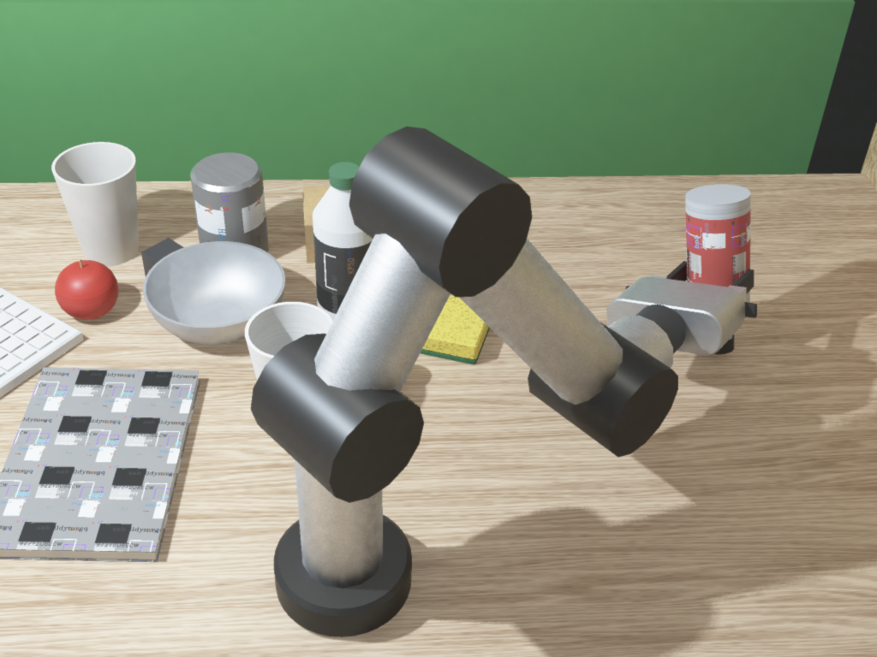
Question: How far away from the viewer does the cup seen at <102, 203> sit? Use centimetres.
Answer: 115.3

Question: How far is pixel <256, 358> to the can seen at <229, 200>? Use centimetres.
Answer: 24.2

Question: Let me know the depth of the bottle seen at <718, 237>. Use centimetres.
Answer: 105.4

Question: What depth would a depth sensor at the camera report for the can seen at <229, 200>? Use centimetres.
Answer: 115.0

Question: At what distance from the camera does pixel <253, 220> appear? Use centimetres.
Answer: 118.1

